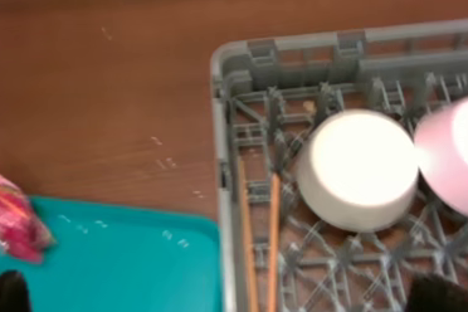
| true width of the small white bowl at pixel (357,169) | 10.7 cm |
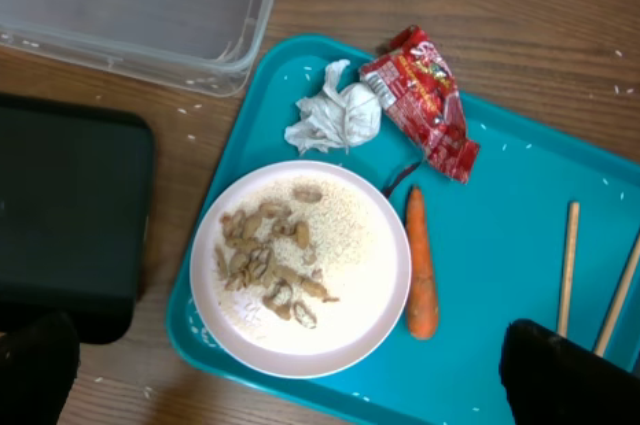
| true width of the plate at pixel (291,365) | 18.5 cm |
